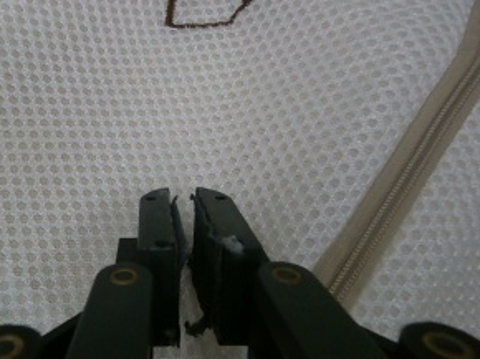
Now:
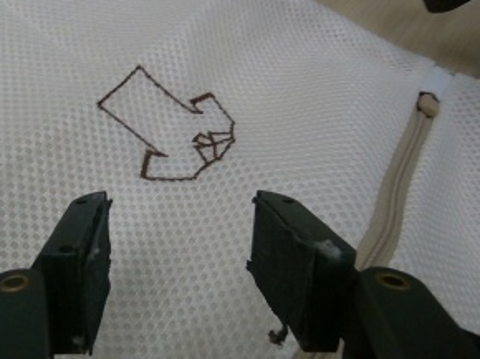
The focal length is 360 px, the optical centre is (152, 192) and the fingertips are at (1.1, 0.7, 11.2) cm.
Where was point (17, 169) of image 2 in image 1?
[18, 22]
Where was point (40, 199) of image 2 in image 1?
[51, 57]
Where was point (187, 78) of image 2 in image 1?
out of view
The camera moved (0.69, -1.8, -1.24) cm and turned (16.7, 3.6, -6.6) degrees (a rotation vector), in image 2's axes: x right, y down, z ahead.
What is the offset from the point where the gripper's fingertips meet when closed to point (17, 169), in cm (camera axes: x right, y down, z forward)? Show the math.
Same point in image 1: (18, 22)
Lens distortion: small
With the camera's turn undone = (18, 22) rotated by (-16.7, -3.6, 6.6) degrees = (19, 121)
Parallax in y = 121 − 169 = -48 px
Pixels from centre = 121 − 192 = -71 px
Depth = (focal length × move down − pixels from centre × move ahead) / parallax = (360 × (-1.8) − (-71) × (-1.24)) / (-48) = (-648 − 88.04) / (-48) = -736.04 / (-48) = 15.3 cm
Right of the camera = (x − centre x) × depth / focal length = (17 − 152) × 15.3 / 360 = -5.7 cm
Down from the camera = (y − centre y) × depth / focal length = (169 − 192) × 15.3 / 360 = -1.0 cm
From the fingertips = (right, down, depth) − fingertips = (-5.7, -1.0, 15.3) − (1.1, 0.7, 11.2) = (-6.8, -1.7, 4.1) cm
Is that point where the fingertips would close? no
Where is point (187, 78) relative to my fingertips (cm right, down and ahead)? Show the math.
Same point in image 1: out of view, so can't triangulate
Estimated depth ≈ 18.8 cm
Right of the camera = (x − centre x) × depth / focal length = (187 − 152) × 18.8 / 360 = 1.8 cm
Down from the camera = (y − centre y) × depth / focal length = (78 − 192) × 18.8 / 360 = -6.0 cm
From the fingertips = (right, down, depth) − fingertips = (1.8, -6.0, 18.8) − (1.1, 0.7, 11.2) = (0.7, -6.7, 7.6) cm
Is that point where the fingertips would close? no
